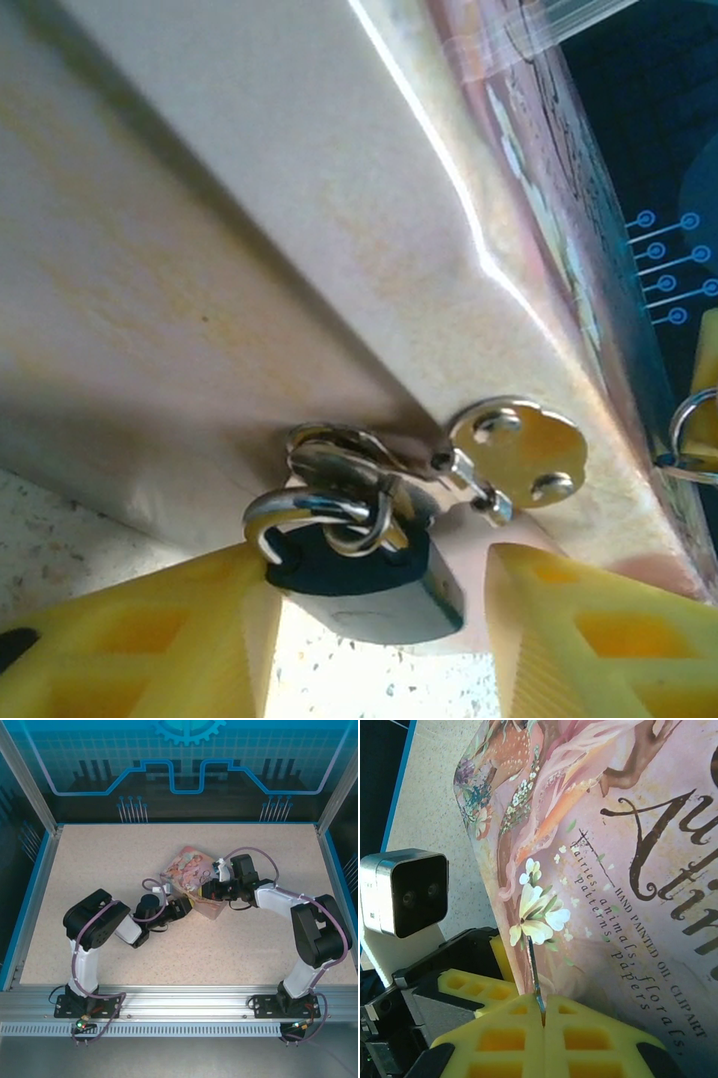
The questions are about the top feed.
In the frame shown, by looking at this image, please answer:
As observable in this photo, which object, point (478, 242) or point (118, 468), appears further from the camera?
point (118, 468)

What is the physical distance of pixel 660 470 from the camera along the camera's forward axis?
99mm

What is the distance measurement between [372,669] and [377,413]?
10.9cm

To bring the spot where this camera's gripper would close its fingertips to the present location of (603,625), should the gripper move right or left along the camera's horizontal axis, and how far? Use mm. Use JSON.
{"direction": "right", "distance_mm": 26}

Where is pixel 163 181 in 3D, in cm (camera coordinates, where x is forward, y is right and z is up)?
(5.0, -1.7, 1.5)

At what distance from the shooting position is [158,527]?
0.10 meters

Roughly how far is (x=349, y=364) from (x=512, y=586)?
39 mm

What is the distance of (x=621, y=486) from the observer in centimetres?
8.3

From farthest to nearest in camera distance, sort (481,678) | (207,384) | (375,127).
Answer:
(481,678) → (207,384) → (375,127)

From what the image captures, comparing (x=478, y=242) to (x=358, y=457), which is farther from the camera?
(x=358, y=457)

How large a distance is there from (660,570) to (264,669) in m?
0.07

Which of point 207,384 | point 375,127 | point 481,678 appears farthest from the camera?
point 481,678

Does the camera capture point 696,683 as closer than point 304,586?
Yes

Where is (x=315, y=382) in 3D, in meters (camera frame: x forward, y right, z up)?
(0.067, -0.005, -0.003)

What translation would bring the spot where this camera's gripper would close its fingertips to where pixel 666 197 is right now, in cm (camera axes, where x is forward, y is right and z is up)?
(51.7, 32.6, 20.6)

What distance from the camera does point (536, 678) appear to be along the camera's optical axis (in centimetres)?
6.7

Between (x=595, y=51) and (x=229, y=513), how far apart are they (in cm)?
72.4

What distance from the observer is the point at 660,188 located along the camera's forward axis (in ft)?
2.01

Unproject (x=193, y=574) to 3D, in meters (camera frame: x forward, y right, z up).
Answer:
(0.079, -0.022, -0.029)

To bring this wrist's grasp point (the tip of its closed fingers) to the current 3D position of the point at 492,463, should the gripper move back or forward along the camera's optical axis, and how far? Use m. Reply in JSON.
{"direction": "back", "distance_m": 0.020}

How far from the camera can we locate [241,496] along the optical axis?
92mm

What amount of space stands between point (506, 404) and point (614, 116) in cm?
68.8

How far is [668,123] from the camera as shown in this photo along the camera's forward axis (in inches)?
23.99

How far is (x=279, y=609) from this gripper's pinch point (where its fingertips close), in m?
0.02

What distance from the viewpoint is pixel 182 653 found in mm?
61

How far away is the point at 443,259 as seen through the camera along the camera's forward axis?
5.5cm

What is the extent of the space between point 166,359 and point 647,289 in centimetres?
64.7
